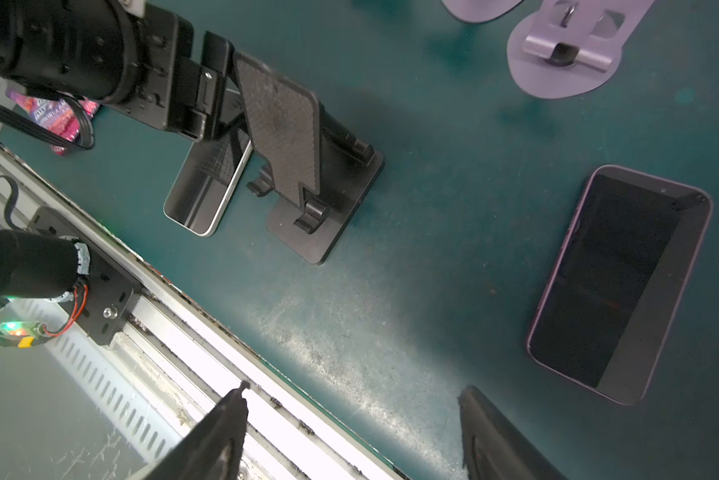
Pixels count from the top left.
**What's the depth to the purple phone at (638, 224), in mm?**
201 millimeters

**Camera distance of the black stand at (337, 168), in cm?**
26.5 centimeters

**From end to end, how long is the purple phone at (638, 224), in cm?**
14.8 centimeters

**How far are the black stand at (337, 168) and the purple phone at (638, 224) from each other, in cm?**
23.3 centimeters

